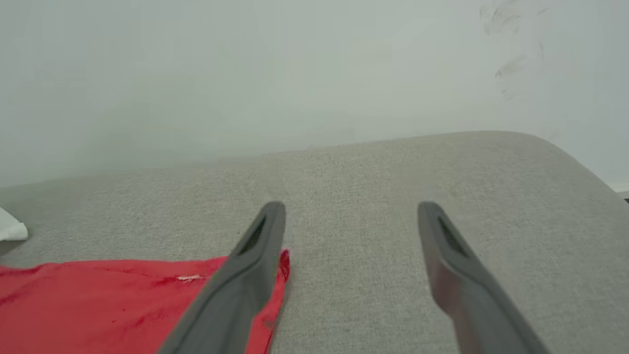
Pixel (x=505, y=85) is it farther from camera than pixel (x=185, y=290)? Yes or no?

Yes.

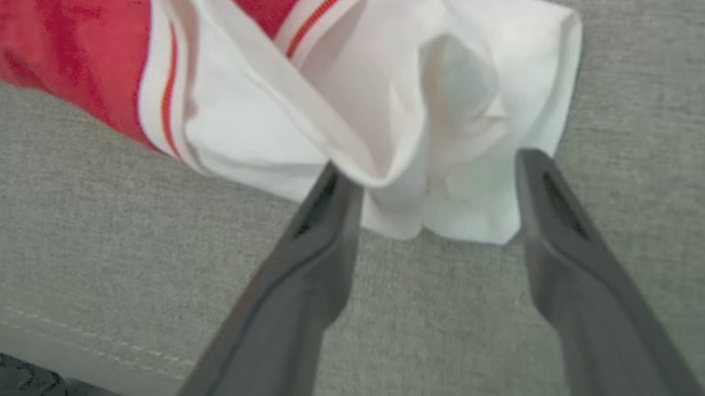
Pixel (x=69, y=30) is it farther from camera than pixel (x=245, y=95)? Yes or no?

Yes.

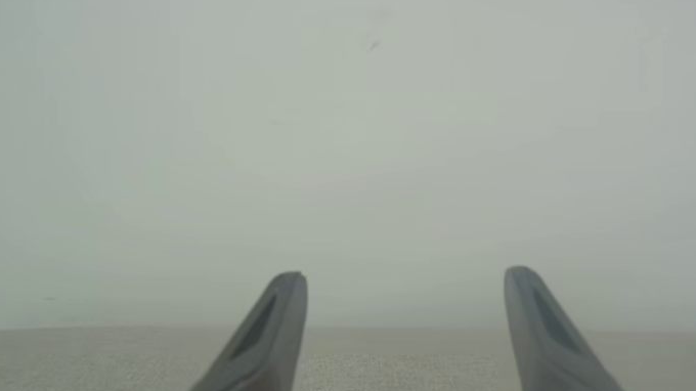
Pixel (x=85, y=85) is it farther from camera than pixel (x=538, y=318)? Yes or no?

Yes.

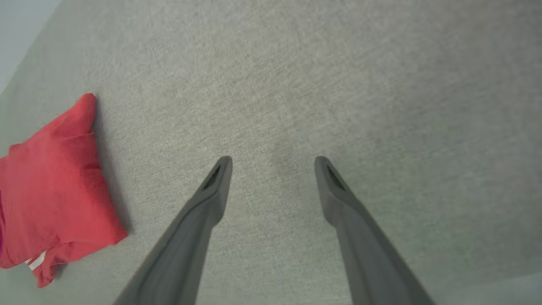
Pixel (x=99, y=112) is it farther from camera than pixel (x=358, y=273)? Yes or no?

Yes.

